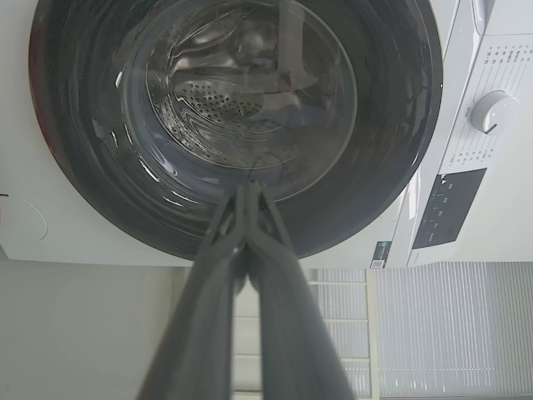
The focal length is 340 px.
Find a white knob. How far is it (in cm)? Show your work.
Position in the image: (491, 112)
Edges: (481, 131), (504, 91)
Size in pixels = sqrt((504 - 481)^2 + (131 - 91)^2) = 46 px
True size ≈ 5.8 cm
Depth = focal length * true size / size in pixels = 340 * 5.8 / 46 = 42.9 cm
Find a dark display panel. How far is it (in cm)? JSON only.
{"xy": [447, 208], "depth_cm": 54.2}
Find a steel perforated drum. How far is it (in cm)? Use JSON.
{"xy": [226, 110], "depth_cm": 49.4}
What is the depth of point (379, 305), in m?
2.007
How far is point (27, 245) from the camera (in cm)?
60.2
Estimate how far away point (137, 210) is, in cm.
49.0
